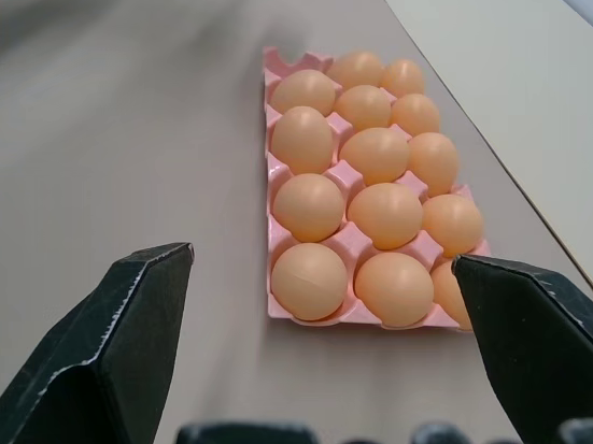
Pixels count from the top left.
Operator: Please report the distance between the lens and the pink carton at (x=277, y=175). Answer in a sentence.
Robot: Its depth is about 9.9 in.
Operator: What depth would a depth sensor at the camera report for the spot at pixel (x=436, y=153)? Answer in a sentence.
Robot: I'd estimate 11.1 in.
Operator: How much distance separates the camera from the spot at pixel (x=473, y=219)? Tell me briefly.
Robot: Approximately 10.0 in.
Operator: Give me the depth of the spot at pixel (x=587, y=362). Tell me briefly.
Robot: Around 2.4 in.
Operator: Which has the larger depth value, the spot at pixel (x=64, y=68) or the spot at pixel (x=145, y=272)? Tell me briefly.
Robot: The spot at pixel (x=64, y=68), by depth.
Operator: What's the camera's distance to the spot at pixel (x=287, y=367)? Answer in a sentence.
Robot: The camera is 8.6 in from the spot at pixel (x=287, y=367).
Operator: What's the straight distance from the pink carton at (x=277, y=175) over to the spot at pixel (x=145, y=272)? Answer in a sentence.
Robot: It's about 7.2 in.
